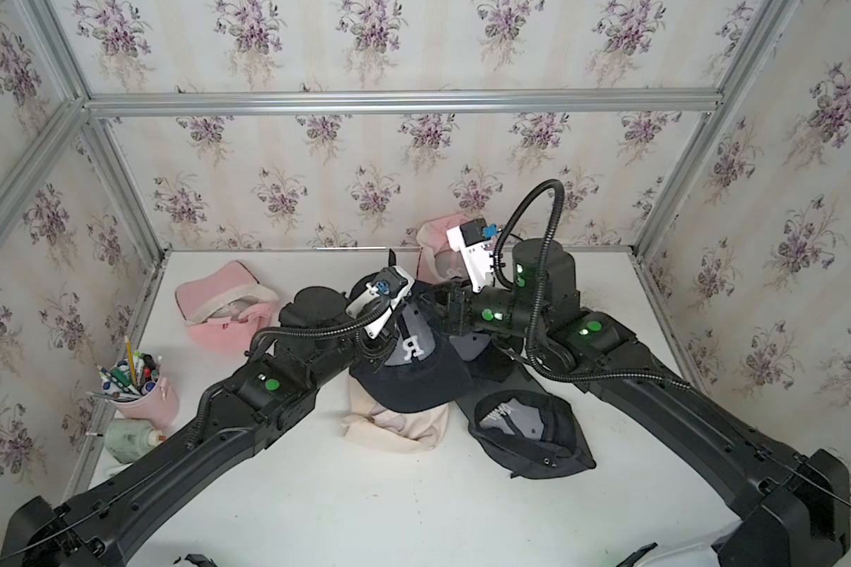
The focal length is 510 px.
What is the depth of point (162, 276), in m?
1.192
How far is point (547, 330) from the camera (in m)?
0.590
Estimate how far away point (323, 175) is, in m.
1.133
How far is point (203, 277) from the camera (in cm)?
118.7
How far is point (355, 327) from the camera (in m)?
0.493
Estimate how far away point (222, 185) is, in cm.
114.1
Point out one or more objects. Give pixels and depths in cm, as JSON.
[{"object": "pink cap", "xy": [224, 310], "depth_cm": 111.5}, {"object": "pink pen holder cup", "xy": [136, 387], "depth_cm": 90.5}]
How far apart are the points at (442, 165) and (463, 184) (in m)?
0.076
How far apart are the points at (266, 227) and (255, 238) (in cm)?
5.1
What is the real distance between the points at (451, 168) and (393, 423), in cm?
56.5
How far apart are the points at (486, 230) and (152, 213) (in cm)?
86.6
